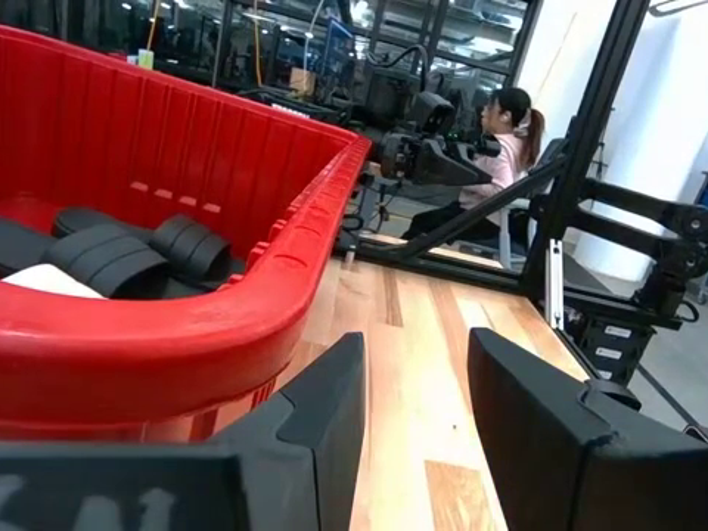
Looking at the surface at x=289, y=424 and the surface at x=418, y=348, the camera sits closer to the surface at x=289, y=424.
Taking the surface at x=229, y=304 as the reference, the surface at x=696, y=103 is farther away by 406.2 centimeters.
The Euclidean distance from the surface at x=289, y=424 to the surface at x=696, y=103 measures 536.8 centimeters.
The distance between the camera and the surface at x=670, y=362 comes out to 319.0 centimeters.
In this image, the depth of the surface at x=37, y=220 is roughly 59.7 centimeters.
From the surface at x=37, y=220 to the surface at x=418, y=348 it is 48.7 centimeters.
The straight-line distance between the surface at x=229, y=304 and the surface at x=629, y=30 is 78.7 centimeters.
